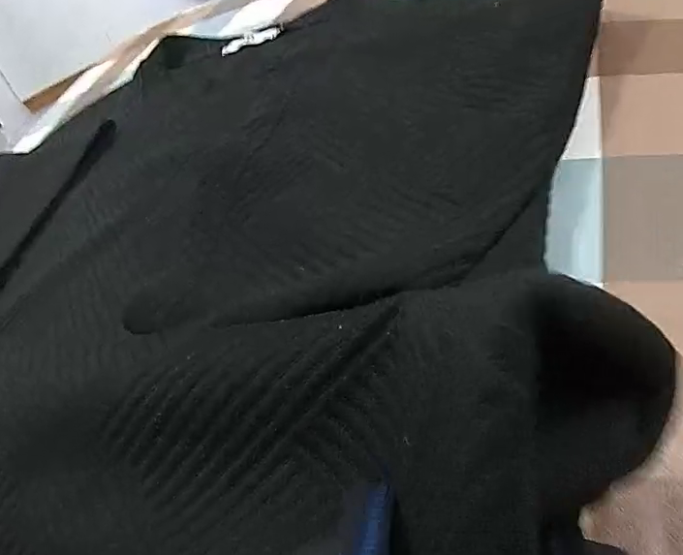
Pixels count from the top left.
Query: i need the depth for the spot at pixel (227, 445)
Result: 178 mm
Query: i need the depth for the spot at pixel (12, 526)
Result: 202 mm
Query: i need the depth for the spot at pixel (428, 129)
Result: 258 mm
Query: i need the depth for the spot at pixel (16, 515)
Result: 204 mm
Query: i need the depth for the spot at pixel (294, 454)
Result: 168 mm
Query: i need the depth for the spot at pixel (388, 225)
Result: 224 mm
